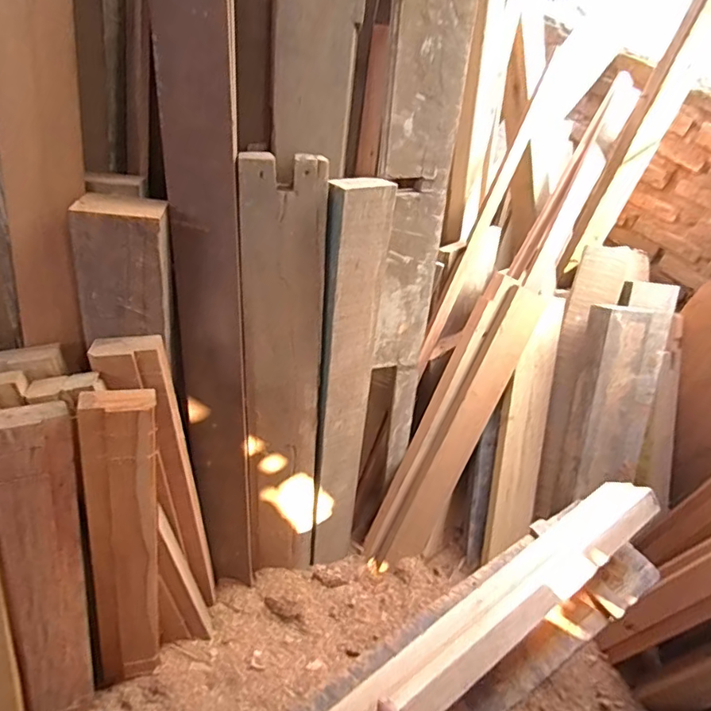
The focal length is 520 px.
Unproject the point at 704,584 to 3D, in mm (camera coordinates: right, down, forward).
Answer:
(752, 494, 1129)

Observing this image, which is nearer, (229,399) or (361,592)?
(229,399)

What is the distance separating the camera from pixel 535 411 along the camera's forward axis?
4.369 feet

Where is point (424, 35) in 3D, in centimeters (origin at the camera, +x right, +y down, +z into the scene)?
(10.4, -48.3, 79.5)

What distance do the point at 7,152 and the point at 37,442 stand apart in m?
0.403

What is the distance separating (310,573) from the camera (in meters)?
1.237

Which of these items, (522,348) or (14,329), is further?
(522,348)

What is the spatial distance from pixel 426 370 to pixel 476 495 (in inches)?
14.75

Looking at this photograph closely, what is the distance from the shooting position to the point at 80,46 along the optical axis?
2.401 feet

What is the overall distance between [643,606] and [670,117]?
1106 millimetres

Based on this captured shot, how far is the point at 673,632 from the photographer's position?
1.191 meters

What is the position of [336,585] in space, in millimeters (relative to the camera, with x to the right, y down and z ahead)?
(-47, 567, 1272)

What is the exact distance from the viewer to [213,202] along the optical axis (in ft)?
2.615

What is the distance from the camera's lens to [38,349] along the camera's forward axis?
0.791 metres

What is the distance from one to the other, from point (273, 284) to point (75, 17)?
1.471ft

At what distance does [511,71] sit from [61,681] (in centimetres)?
146.7

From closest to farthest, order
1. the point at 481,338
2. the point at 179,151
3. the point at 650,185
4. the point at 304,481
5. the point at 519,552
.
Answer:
1. the point at 179,151
2. the point at 519,552
3. the point at 304,481
4. the point at 481,338
5. the point at 650,185

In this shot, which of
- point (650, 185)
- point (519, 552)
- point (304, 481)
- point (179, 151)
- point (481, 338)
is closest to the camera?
point (179, 151)

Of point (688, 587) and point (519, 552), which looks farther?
point (688, 587)

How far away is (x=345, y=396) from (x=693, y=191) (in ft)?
3.483

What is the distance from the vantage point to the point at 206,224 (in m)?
0.818

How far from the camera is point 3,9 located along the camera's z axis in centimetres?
65.3

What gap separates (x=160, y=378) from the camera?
32.20 inches
